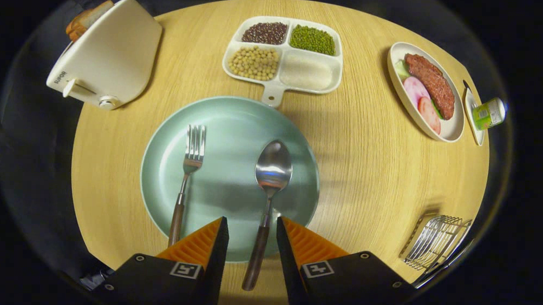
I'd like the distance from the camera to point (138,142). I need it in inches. 9.0 in
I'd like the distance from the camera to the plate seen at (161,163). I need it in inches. 8.0 in
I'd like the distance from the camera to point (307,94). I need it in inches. 8.8 in
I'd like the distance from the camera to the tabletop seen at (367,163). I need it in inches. 8.3 in
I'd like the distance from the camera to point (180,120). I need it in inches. 7.9 in
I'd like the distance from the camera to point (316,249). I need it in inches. 3.6 in
